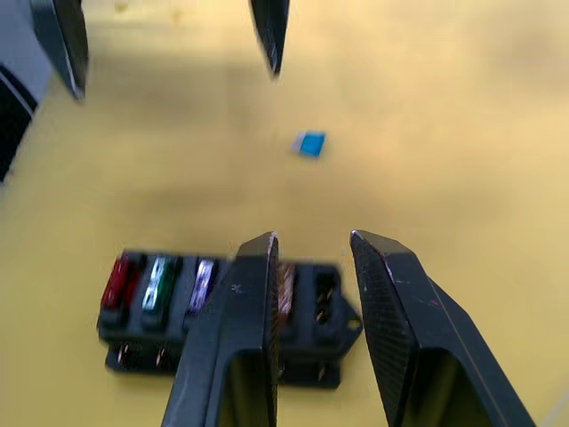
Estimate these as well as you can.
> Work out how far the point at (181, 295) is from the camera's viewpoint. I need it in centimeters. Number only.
13.5
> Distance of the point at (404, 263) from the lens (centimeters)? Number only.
7.3
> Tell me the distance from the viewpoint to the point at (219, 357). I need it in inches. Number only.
2.3
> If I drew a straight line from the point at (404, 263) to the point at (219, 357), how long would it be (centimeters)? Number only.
4.2
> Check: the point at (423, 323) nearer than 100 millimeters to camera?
Yes
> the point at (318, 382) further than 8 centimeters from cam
Yes
